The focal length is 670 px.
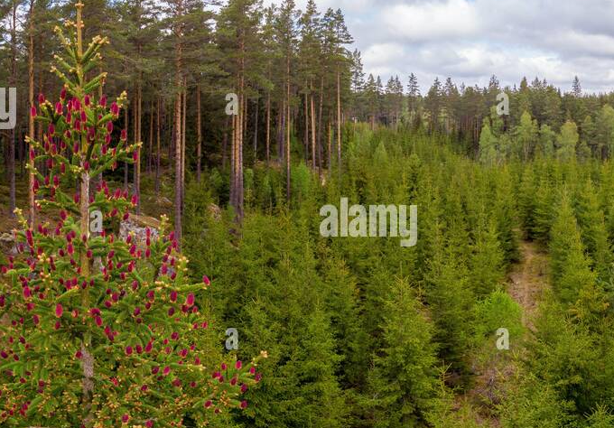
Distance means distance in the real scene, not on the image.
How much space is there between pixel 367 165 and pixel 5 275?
4919 cm

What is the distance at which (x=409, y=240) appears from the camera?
42995mm

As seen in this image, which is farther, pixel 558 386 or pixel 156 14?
pixel 156 14

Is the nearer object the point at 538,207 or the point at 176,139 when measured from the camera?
the point at 176,139

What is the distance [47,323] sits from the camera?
9.21 metres

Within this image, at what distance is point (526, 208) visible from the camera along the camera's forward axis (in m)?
59.2

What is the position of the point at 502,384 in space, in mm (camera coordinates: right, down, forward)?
(9718, 8452, 32037)

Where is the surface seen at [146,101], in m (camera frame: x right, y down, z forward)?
(-14.33, -10.05, 63.16)

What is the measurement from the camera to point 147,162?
66290 millimetres

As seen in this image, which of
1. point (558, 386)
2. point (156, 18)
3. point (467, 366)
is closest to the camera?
point (558, 386)

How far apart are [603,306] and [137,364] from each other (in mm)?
27616

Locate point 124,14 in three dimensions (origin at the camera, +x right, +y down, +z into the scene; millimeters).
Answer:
(-11846, -12959, 46372)

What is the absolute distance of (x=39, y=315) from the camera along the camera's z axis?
915cm

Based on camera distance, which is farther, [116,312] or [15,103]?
[15,103]

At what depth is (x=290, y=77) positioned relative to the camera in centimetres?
5671

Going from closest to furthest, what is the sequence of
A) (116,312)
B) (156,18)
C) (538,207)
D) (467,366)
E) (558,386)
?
(116,312)
(558,386)
(467,366)
(156,18)
(538,207)

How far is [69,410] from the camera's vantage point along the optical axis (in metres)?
9.66

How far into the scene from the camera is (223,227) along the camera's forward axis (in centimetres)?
4039

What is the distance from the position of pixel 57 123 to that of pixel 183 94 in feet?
119

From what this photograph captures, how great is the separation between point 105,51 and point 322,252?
16248 mm

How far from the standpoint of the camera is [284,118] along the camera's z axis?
62776mm

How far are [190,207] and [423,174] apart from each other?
68.1ft

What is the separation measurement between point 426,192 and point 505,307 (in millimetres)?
16445
